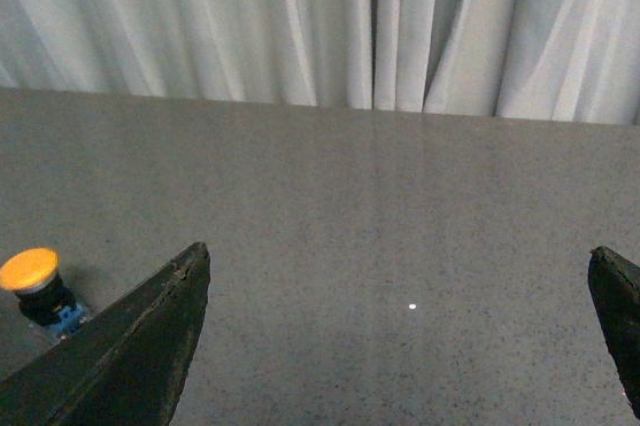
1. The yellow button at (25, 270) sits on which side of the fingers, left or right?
left
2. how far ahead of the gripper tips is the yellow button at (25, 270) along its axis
6.4 inches
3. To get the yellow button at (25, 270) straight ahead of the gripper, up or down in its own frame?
down
